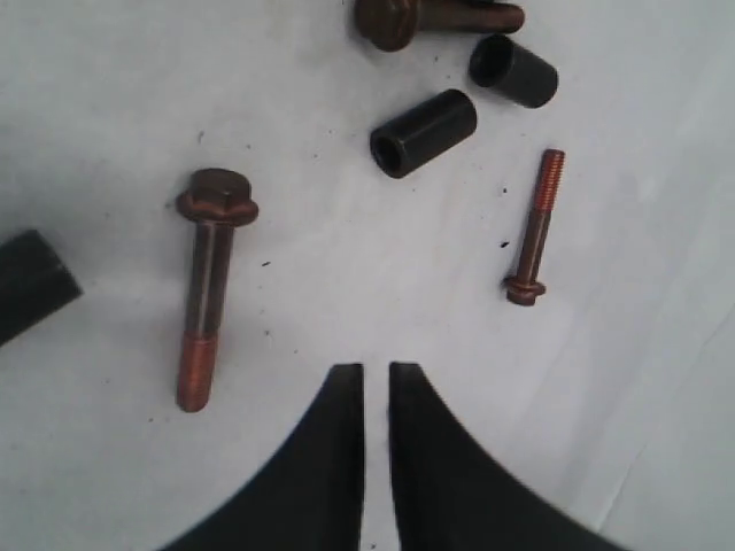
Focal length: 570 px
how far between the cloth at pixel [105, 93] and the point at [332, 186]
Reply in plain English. Just about 0.073 m.
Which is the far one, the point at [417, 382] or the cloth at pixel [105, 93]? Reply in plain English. The more distant is the cloth at pixel [105, 93].
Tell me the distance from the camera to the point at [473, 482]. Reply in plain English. 0.073 m.
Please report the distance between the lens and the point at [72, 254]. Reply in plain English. Maybe 0.136 m.
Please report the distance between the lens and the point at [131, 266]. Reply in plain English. 0.147 m or so.
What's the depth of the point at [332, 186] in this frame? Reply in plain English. The camera is 0.182 m from the point at [332, 186].
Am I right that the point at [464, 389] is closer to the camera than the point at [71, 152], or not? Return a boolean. False
